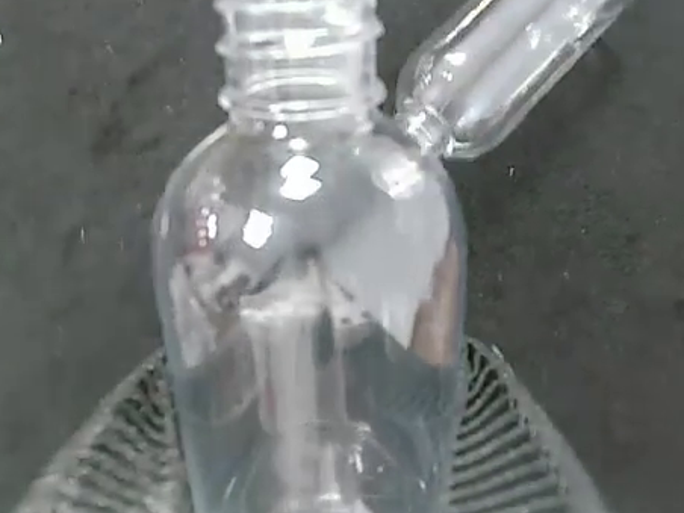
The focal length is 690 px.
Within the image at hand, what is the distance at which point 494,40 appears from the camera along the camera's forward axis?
22.7 cm

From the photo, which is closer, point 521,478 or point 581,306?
point 521,478

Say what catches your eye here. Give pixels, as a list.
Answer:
- bottle (315,341)

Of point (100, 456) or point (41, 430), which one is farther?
point (41, 430)

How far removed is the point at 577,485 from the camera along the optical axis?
11.1cm

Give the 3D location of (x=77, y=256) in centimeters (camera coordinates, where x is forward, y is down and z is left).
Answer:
(23.0, 0.0, 8.8)

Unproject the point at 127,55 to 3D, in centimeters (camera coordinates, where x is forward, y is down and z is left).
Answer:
(25.8, -7.5, 8.0)

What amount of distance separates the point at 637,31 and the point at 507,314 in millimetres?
130

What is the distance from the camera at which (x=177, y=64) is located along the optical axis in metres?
0.257

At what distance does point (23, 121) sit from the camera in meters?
0.248

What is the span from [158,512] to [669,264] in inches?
7.47

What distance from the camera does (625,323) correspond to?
226 mm

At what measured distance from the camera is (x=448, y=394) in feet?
0.441

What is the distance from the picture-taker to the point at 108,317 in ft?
0.732

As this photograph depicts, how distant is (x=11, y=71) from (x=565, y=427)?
0.230 meters

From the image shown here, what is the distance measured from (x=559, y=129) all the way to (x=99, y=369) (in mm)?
180

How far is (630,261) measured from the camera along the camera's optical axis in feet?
0.767
